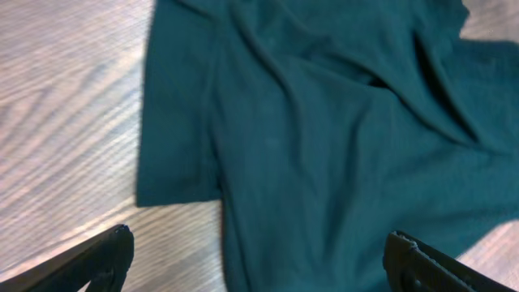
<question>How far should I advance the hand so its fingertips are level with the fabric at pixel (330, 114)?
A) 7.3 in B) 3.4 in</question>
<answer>A</answer>
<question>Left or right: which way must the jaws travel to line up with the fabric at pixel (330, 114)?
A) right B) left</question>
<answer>A</answer>
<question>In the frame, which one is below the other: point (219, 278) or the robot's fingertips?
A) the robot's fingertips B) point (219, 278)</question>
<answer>B</answer>
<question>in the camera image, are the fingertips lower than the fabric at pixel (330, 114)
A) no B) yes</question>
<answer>B</answer>
